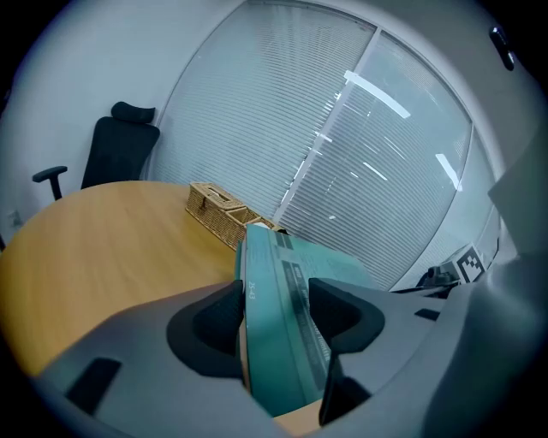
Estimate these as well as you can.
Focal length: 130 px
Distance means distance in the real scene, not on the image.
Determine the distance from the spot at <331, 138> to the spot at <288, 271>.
683 millimeters
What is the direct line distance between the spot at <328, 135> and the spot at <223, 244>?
663 millimeters
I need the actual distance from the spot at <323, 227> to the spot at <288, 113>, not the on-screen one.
626 millimeters
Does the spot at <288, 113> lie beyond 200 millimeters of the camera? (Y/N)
Y
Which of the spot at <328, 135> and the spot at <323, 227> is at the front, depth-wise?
the spot at <328, 135>
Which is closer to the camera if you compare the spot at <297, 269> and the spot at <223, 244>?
the spot at <297, 269>
